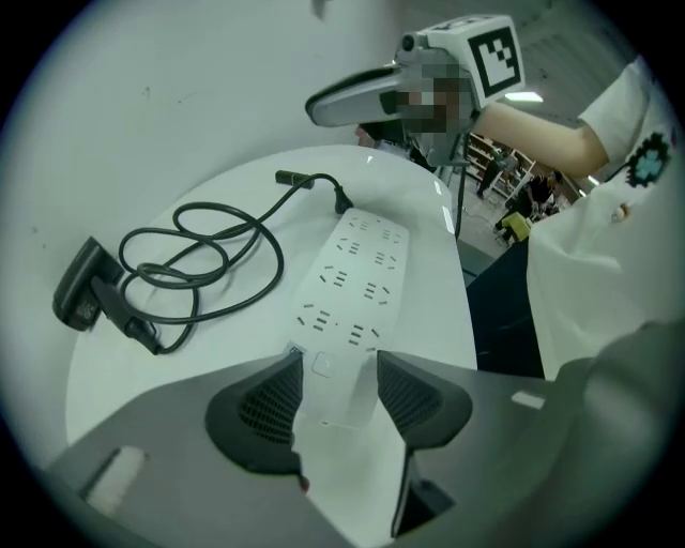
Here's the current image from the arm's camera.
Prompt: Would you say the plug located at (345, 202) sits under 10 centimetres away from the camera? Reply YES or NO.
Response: NO

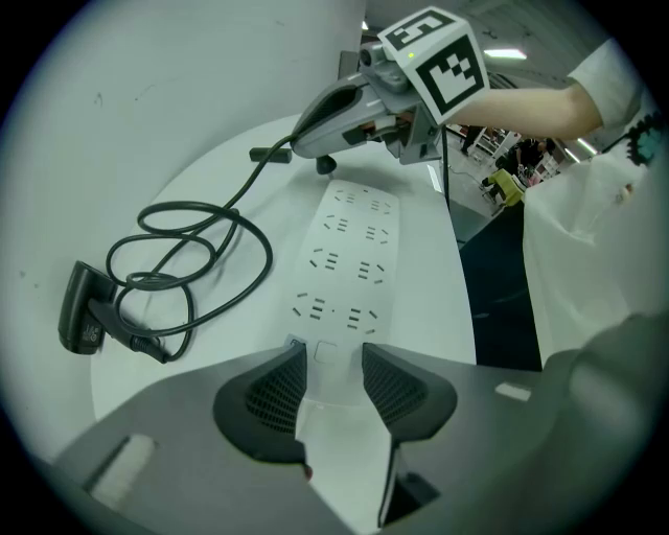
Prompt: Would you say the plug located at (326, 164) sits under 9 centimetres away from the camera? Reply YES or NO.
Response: NO

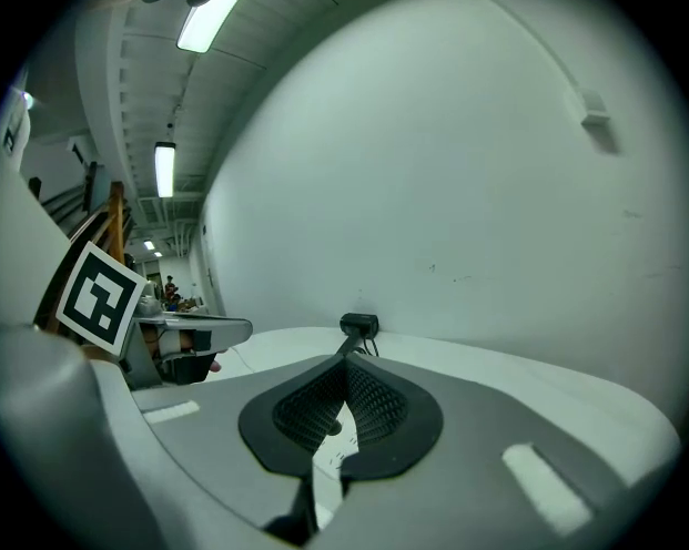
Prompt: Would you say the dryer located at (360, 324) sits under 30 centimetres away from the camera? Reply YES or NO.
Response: NO

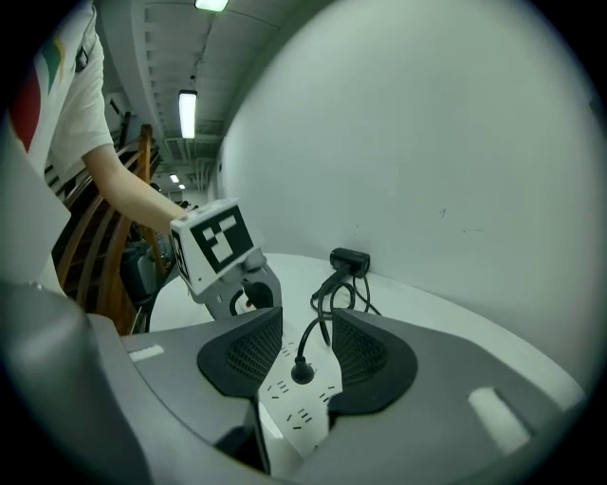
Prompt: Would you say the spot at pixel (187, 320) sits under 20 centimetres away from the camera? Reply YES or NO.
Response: NO

